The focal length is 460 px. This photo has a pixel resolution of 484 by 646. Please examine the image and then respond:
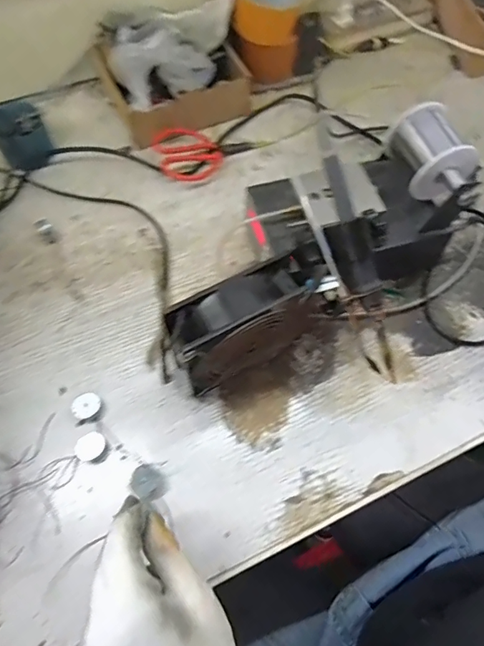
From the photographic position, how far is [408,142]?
0.444 m

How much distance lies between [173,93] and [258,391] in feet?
1.223

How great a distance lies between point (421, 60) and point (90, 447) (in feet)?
2.234

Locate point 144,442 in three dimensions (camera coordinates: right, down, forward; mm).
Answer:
(-90, 109, 426)

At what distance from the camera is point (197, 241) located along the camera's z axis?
0.527 meters

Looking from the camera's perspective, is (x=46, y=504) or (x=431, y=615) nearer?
(x=46, y=504)

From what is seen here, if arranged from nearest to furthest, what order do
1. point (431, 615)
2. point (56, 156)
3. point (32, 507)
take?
point (32, 507), point (431, 615), point (56, 156)

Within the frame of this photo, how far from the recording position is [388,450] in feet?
1.392

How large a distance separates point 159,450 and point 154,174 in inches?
12.82

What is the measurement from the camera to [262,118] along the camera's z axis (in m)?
0.616

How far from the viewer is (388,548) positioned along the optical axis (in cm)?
53.1

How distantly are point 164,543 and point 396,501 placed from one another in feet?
1.062

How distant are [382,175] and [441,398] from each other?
0.232 meters

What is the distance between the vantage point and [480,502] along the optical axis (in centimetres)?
51.6

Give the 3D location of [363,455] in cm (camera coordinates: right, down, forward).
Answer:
(11.1, 12.1, 42.3)

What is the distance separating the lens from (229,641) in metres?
0.286

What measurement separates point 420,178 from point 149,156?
31.2 centimetres

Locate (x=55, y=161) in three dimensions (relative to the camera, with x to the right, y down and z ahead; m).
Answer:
(-0.224, -0.194, 0.557)

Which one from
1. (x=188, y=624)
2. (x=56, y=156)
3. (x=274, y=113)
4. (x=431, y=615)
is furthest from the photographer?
(x=274, y=113)

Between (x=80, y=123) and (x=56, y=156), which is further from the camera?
(x=80, y=123)

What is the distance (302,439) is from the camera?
0.430m

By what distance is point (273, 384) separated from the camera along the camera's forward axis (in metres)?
0.452

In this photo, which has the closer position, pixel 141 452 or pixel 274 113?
pixel 141 452
